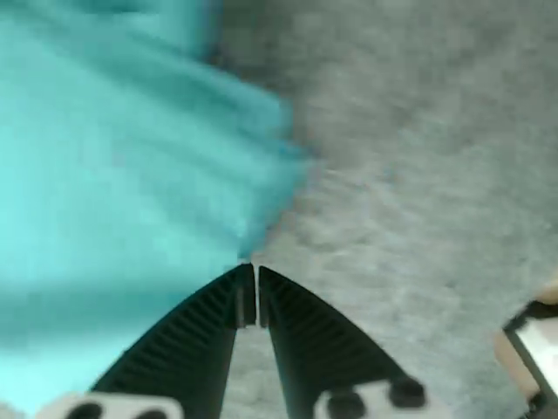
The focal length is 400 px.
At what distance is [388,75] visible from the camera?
0.094 meters

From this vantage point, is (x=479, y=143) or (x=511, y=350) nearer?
(x=479, y=143)

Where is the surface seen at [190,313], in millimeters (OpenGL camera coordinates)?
(-22, -29, -108)

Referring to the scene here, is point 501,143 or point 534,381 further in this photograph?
point 534,381

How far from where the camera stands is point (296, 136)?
10.5cm

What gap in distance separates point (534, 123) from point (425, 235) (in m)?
0.041

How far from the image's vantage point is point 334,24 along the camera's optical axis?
8.8cm

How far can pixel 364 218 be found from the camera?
0.118 meters

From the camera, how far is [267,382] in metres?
0.165

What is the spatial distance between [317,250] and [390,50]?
0.061 m

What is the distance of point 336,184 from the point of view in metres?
0.111

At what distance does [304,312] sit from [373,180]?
0.135 feet

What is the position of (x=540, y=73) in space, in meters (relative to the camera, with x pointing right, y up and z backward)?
(0.064, 0.031, -0.094)

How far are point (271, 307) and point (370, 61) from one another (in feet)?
0.227

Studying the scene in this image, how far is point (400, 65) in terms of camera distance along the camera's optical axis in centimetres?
9.3

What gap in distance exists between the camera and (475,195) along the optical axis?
11.3 cm
